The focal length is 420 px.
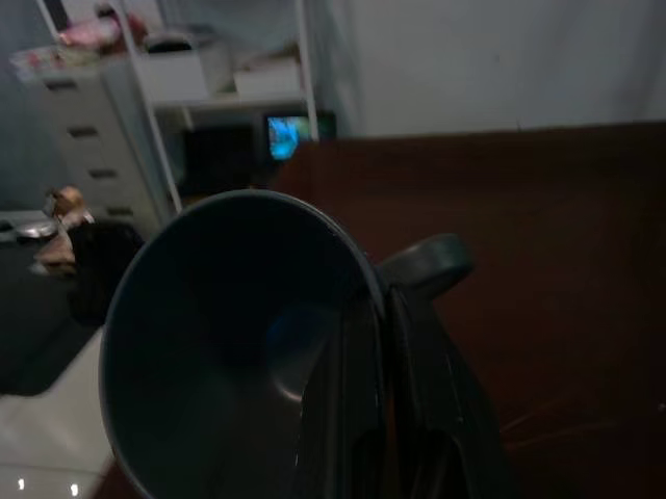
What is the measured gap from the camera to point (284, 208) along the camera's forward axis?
11.3 cm

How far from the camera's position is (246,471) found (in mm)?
129

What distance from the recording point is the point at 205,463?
12.4cm

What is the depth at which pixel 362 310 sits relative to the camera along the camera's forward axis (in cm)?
8.6

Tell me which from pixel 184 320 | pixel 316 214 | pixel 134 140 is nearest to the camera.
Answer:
pixel 316 214

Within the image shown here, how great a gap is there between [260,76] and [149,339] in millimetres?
1135

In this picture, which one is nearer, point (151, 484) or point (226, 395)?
point (151, 484)

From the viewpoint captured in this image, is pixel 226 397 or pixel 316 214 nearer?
pixel 316 214

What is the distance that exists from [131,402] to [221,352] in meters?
0.039

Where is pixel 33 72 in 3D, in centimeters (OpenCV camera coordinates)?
(-80.0, -45.9, 112.8)

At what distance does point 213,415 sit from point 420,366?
94 mm

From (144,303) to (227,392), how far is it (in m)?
0.047

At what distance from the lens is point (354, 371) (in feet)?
0.236

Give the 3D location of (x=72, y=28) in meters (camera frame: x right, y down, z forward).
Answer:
(-0.779, -0.644, 1.260)

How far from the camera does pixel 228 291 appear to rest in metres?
0.148

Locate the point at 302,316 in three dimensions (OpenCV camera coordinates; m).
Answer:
(-0.012, 0.028, 0.160)

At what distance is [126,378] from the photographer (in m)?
0.119

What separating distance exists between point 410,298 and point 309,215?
0.034 metres

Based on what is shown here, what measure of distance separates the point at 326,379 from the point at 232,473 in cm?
7.6

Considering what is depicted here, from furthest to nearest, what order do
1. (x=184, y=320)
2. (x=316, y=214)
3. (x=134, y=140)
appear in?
(x=134, y=140) → (x=184, y=320) → (x=316, y=214)

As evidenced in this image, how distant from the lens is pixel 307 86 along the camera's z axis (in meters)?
1.125

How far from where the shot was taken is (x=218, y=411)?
14.3cm
